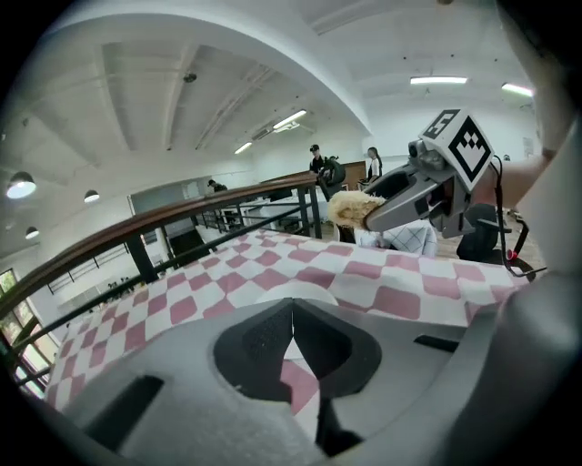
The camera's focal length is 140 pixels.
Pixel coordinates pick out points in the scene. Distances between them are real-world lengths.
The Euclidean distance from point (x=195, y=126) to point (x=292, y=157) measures three hundred sixty-nine centimetres.
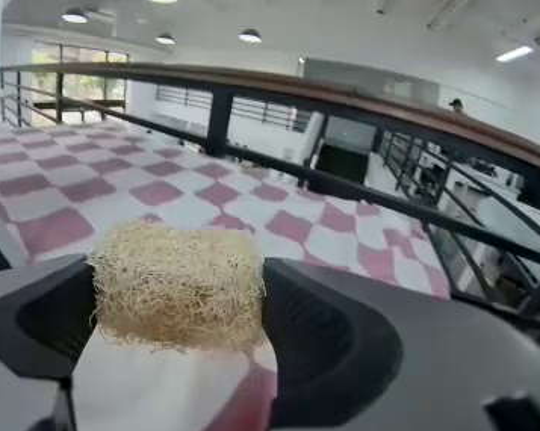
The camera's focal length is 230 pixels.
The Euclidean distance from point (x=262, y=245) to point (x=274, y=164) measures thirty-nine centimetres.
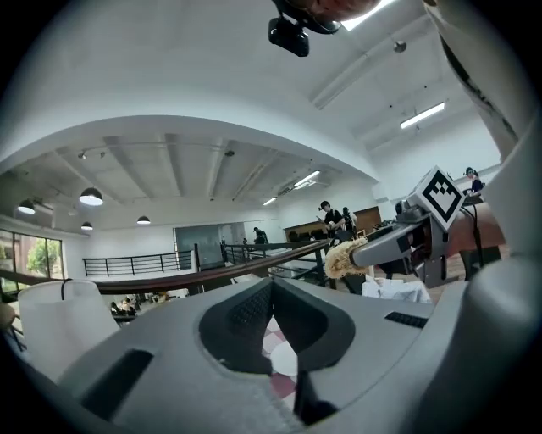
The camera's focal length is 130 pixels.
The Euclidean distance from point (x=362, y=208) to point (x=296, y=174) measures two hundred eighty-six centimetres.
